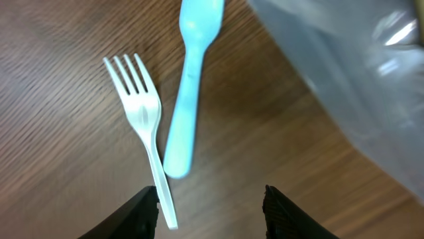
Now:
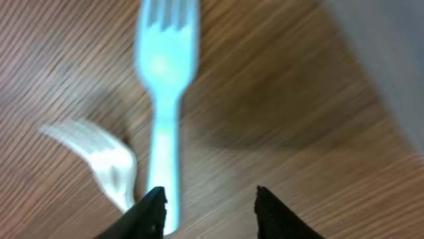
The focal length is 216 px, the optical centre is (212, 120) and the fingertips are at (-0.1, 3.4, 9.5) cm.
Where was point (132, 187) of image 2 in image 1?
[156, 129]
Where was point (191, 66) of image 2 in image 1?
[217, 27]
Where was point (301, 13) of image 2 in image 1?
out of view
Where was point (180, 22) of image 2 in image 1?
out of view
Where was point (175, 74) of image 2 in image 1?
[205, 32]
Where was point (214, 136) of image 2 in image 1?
[223, 89]
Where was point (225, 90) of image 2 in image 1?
[235, 51]
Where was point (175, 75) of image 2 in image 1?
[205, 32]
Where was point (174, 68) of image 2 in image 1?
[205, 27]
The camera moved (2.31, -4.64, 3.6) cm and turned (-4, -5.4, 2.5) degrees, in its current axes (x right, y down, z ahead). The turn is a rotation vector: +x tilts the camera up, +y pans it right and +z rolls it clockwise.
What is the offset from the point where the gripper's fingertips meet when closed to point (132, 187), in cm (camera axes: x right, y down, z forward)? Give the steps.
In image 1: (156, 129)
Lens distortion: small
With the camera's turn undone = (156, 129) rotated by (4, 5.4, -2.5) degrees = (177, 116)
Parallax in y = 116 − 187 = -71 px
Pixels from centre = 116 − 120 = -4 px
Depth = (focal length × move down − pixels from centre × move ahead) / parallax = (216 × (-4.64) − (-4) × 3.6) / (-71) = (-1002.24 − (-14.4)) / (-71) = -987.84 / (-71) = 13.9 cm
Right of the camera = (x − centre x) × depth / focal length = (132 − 212) × 13.9 / 216 = -5.1 cm
Down from the camera = (y − centre y) × depth / focal length = (187 − 120) × 13.9 / 216 = 4.3 cm
Offset = (right, down, depth) − fingertips = (-5.1, 4.3, 13.9) − (-0.1, 3.4, 9.5) = (-5.0, 0.9, 4.4) cm
If I closed now, would that point be between the fingertips? no
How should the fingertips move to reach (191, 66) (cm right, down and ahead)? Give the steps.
In image 1: (217, 27)
Lens distortion: small
With the camera's turn undone = (217, 27) rotated by (4, 5.4, -2.5) degrees = (233, 7)
Parallax in y = 7 − 66 = -59 px
Pixels from centre = 7 − 120 = -113 px
Depth = (focal length × move down − pixels from centre × move ahead) / parallax = (216 × (-4.64) − (-113) × 3.6) / (-59) = (-1002.24 − (-406.8)) / (-59) = -595.44 / (-59) = 10.1 cm
Right of the camera = (x − centre x) × depth / focal length = (191 − 212) × 10.1 / 216 = -1.0 cm
Down from the camera = (y − centre y) × depth / focal length = (66 − 120) × 10.1 / 216 = -2.5 cm
Offset = (right, down, depth) − fingertips = (-1.0, -2.5, 10.1) − (-0.1, 3.4, 9.5) = (-0.9, -5.9, 0.6) cm
If I closed now, would that point be between the fingertips? no
